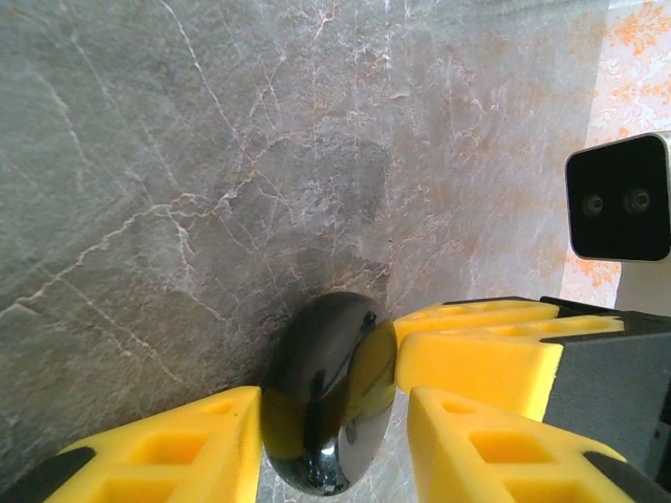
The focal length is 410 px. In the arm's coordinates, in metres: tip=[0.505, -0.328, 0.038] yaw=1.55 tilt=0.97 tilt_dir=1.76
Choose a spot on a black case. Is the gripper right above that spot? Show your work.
Black case: pixel (320, 403)
Spot straight below the gripper: (335, 405)
Error right in the image ≈ -0.007 m
Error up in the image ≈ 0.005 m
Image right, in the arm's axes = (cos(yaw), sin(yaw)) = (cos(1.55), sin(1.55)) = (0.021, 1.000)
Image up, in the arm's axes = (-sin(yaw), cos(yaw)) = (-1.000, 0.021)
Move = error right · image right + error up · image up = -0.007 · (0.021, 1.000) + 0.005 · (-1.000, 0.021) = (-0.005, -0.007) m
New position = tip + move = (0.505, -0.328) + (-0.005, -0.007) = (0.500, -0.335) m
Length of the move = √((-0.005)² + (-0.007)²) = 0.009 m
Lined up (within 0.02 m)? 0.009 < 0.02, so yes
